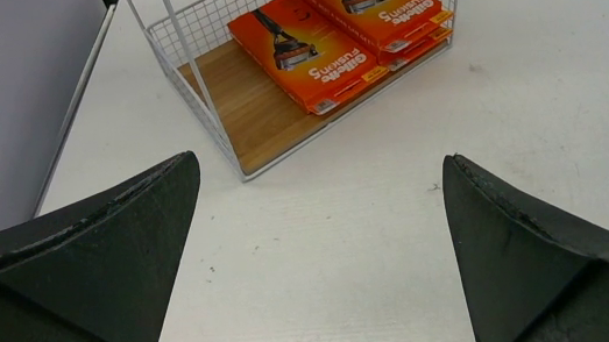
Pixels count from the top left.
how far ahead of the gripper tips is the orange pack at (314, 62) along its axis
about 28.5 centimetres
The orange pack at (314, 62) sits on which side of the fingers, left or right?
left
